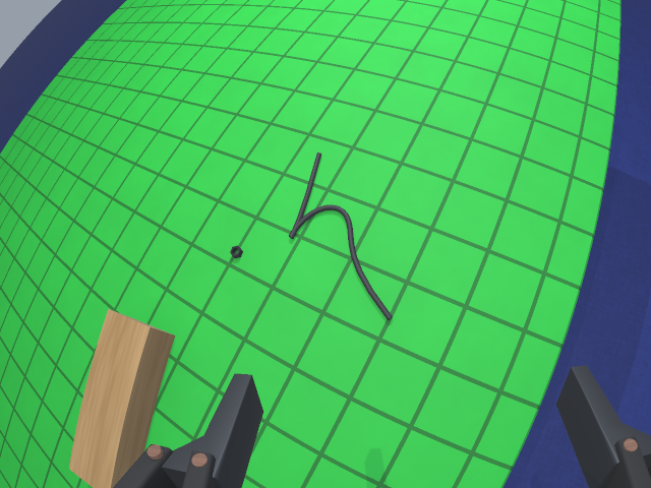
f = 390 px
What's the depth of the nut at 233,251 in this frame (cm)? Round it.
34 cm

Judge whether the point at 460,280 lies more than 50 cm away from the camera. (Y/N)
N

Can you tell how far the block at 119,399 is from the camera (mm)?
277 mm

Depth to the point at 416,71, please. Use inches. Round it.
15 in

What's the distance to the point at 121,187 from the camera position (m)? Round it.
0.42 m

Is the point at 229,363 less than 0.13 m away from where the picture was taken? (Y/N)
N

